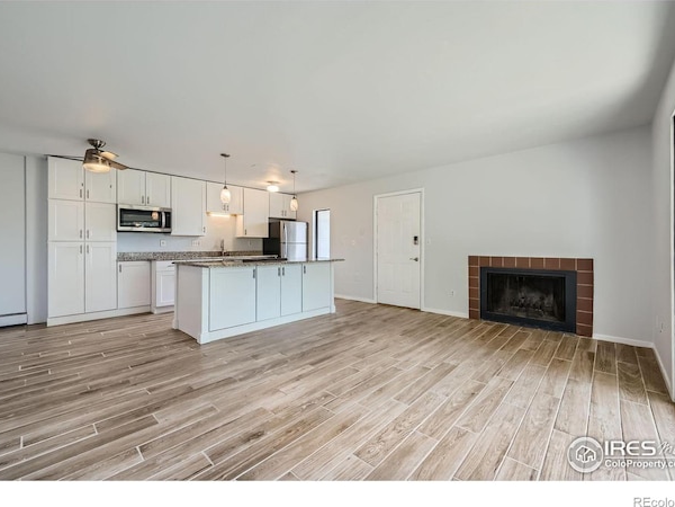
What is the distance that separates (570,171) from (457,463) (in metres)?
3.72

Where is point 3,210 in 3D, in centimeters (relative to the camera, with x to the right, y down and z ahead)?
(-456, -59, 429)

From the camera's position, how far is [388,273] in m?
5.58

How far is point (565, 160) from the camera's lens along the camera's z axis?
3.66 meters

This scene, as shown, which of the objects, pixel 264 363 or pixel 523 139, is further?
pixel 523 139

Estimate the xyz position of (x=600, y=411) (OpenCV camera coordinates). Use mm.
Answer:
(1732, 1041, 1946)

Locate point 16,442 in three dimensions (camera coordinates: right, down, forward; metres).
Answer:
(-1.77, 1.04, 1.73)

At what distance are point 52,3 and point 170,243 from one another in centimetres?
457

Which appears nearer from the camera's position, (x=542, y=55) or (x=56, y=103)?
(x=542, y=55)

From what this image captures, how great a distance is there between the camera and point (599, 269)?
3.48 m

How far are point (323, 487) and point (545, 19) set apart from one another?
272cm

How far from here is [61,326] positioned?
4.32 meters

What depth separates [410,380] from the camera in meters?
2.46

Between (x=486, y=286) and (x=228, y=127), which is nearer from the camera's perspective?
(x=228, y=127)

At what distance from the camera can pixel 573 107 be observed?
277cm

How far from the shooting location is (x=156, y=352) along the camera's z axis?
3208mm

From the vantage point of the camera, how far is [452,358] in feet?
9.57

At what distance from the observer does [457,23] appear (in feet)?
5.72

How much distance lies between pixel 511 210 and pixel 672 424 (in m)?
2.86

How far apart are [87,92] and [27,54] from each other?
503 mm

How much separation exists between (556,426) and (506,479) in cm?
68

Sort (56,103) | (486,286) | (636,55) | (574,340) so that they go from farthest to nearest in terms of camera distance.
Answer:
(486,286), (574,340), (56,103), (636,55)

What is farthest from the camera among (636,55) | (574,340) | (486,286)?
(486,286)
